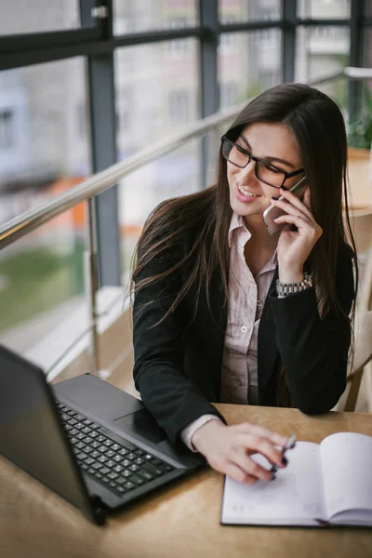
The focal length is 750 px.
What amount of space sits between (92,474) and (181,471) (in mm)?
120

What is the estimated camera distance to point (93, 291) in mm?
2293

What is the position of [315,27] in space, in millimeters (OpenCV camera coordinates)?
(1016, -1970, 5891)

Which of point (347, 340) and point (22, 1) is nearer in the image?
point (347, 340)

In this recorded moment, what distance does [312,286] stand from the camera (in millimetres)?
1324

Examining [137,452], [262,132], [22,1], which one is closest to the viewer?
[137,452]

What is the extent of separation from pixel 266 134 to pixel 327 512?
67 centimetres

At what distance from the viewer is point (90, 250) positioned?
2219 millimetres

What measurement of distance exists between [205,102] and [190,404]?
3674mm

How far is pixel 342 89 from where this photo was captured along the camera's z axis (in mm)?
6016

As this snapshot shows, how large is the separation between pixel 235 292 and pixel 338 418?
0.36 meters

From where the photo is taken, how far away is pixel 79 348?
3000 mm

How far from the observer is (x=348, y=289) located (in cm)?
141

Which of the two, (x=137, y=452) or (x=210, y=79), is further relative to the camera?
(x=210, y=79)

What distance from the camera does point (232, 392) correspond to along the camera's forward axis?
148cm

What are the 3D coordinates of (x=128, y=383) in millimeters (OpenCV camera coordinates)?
(-234, 428, 3074)

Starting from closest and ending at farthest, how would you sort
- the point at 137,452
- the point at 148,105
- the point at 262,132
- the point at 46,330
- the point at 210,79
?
the point at 137,452 → the point at 262,132 → the point at 46,330 → the point at 148,105 → the point at 210,79

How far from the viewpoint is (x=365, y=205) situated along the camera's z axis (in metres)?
2.62

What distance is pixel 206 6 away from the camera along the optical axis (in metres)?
4.30

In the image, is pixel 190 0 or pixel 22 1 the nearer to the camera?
pixel 22 1

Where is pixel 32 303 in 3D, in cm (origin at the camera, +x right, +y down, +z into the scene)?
(-62, 10, 301)

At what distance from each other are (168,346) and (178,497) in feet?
1.31

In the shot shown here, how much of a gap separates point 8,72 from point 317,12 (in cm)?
390
